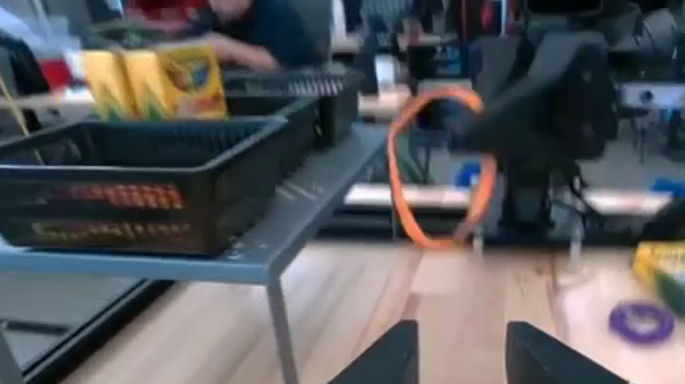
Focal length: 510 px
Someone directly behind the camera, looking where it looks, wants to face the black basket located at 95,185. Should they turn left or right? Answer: Left
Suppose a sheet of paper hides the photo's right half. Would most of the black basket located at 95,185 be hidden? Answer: No
